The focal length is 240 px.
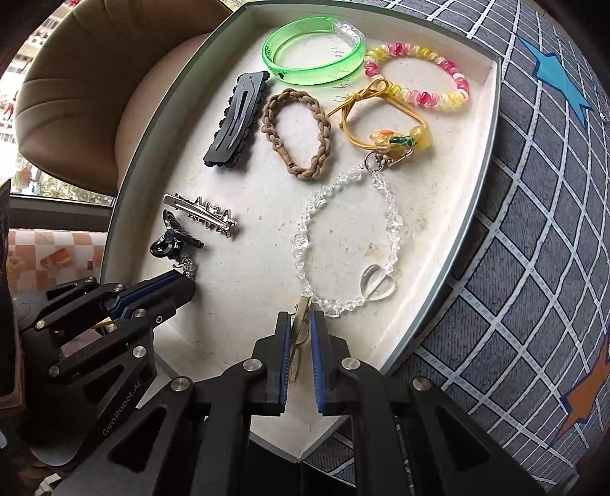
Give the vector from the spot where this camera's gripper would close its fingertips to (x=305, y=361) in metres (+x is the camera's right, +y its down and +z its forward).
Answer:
(0.003, 0.025, 0.006)

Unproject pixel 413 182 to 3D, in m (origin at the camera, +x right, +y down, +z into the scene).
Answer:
(0.064, -0.043, 0.114)

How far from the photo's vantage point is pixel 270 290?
0.138m

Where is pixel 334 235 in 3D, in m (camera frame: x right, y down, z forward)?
(0.020, -0.013, 0.126)

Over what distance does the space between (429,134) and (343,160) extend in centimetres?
5.3

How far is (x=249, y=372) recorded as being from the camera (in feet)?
0.233

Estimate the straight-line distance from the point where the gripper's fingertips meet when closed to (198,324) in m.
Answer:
0.080

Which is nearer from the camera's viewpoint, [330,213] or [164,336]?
[330,213]

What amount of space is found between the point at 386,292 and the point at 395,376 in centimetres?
5.5

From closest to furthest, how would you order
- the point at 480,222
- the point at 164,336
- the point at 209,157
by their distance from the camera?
the point at 480,222 < the point at 209,157 < the point at 164,336

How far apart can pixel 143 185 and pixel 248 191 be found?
97 millimetres

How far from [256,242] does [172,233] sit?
0.061m

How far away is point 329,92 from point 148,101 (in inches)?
18.96

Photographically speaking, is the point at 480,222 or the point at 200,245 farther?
the point at 200,245

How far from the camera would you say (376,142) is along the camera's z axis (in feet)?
0.355

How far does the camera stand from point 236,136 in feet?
0.436

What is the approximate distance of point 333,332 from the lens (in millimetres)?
129

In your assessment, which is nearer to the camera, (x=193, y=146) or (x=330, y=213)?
(x=330, y=213)

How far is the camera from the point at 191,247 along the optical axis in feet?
0.507

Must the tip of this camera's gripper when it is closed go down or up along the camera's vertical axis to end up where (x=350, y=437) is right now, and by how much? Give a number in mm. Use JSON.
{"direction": "down", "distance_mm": 90}

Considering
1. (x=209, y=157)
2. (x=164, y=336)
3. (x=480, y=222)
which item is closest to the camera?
(x=480, y=222)

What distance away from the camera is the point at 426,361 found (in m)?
0.117

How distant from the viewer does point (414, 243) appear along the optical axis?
0.116 meters

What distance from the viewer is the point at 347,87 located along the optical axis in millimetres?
119

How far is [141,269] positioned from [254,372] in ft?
0.537

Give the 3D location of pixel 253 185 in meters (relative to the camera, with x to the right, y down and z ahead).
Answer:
(-0.028, -0.046, 0.138)

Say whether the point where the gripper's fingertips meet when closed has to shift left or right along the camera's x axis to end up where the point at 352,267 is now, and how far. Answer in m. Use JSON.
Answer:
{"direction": "right", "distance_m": 0.028}
